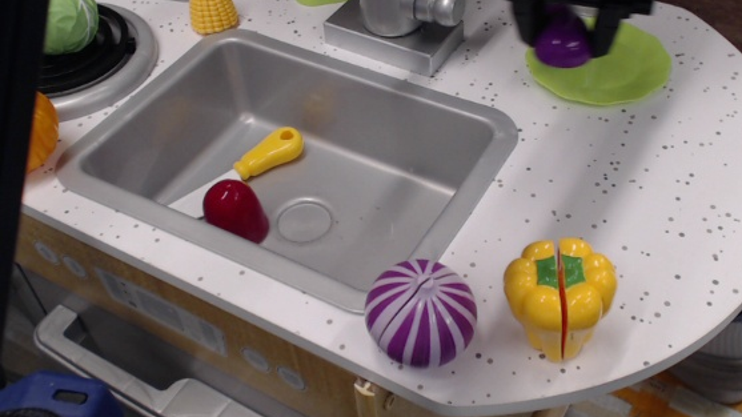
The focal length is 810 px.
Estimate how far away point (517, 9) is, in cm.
50.9
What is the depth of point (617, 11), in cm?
48.4
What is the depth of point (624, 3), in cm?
48.1
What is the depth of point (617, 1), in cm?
48.2
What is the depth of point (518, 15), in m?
0.513
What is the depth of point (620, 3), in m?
0.482
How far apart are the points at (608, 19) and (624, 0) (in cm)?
1.5
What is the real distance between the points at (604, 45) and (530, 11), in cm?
5.2
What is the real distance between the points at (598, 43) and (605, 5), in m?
0.034
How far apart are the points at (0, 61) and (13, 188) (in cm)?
2.9
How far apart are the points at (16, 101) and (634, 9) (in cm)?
40.0
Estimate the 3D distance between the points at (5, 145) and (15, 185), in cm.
1.0
